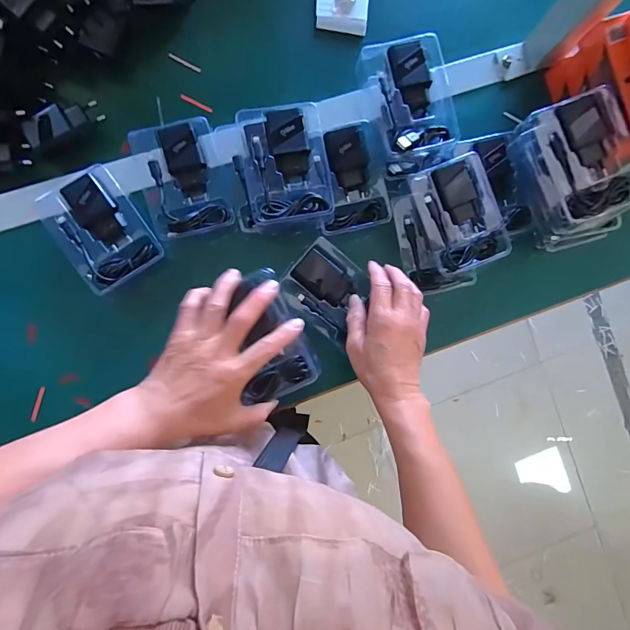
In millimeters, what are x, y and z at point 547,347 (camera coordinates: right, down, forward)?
(836, 116, 1328)

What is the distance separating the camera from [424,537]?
0.34 meters

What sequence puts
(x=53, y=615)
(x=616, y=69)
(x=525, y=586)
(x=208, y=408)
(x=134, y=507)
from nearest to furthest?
(x=53, y=615) → (x=134, y=507) → (x=208, y=408) → (x=616, y=69) → (x=525, y=586)

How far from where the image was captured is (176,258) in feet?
1.51

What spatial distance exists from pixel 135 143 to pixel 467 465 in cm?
133.1

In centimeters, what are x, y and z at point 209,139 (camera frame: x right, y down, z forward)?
(-11.6, -19.4, 43.6)

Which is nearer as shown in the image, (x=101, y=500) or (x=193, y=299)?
(x=101, y=500)

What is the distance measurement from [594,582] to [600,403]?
0.62m

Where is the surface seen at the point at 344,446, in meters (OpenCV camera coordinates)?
(0.099, 0.430, 1.230)

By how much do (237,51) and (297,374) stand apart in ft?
1.36

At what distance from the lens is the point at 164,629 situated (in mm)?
132

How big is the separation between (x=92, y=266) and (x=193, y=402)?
0.683 feet

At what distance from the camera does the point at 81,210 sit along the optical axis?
42.5cm

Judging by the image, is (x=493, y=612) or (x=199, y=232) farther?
(x=199, y=232)

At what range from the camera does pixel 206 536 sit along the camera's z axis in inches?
6.55

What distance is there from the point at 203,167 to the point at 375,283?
234 mm

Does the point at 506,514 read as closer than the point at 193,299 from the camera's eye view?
No

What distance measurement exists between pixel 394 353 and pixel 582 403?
4.199 feet

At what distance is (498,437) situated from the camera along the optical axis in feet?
4.20

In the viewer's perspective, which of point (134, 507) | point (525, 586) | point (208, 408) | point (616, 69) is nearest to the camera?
point (134, 507)

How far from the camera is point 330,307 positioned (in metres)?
0.45

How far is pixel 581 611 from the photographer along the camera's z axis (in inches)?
48.23

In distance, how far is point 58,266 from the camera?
1.432ft
